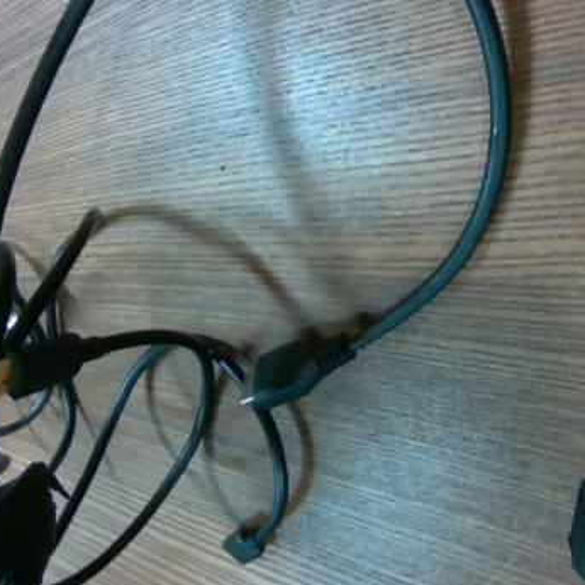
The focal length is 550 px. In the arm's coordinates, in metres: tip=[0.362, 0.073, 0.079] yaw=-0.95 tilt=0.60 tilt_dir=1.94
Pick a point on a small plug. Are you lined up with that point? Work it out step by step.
Small plug: pixel (243, 543)
Where the gripper would land if lowered vertically: (487, 348)
Gap right in the image ≈ -0.104 m
Gap up in the image ≈ -0.119 m
Image right, in the arm's axes = (cos(yaw), sin(yaw)) = (cos(-0.95), sin(-0.95)) = (0.582, -0.813)
Image up, in the arm's axes = (-sin(yaw), cos(yaw)) = (0.813, 0.582)
Move = gap right * image right + gap up * image up = -0.104 * (0.582, -0.813) + (-0.119) * (0.813, 0.582) = (-0.157, 0.015) m
Goal = tip + move = (0.362, 0.073) + (-0.157, 0.015) = (0.205, 0.088) m
Length of the move = sqrt((-0.157)^2 + 0.015^2) = 0.158 m
Lined up (within 0.02 m)? 0.158 >= 0.02, so no
